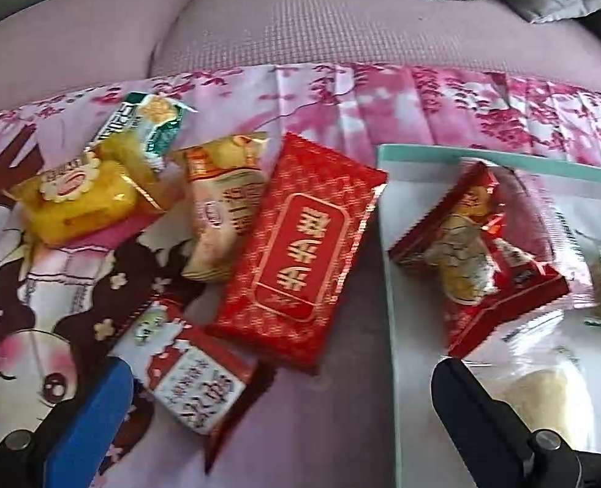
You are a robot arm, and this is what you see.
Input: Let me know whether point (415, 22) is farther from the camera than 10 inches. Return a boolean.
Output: True
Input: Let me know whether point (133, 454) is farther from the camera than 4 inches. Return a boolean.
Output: True
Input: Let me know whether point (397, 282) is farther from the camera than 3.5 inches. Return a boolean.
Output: True
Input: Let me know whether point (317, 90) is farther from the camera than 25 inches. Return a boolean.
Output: False
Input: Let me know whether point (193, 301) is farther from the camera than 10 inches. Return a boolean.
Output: False
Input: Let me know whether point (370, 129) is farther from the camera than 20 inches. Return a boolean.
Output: False
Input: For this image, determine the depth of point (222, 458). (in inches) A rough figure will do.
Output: Approximately 6 inches
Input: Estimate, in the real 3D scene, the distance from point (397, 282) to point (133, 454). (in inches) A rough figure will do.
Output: Approximately 7 inches
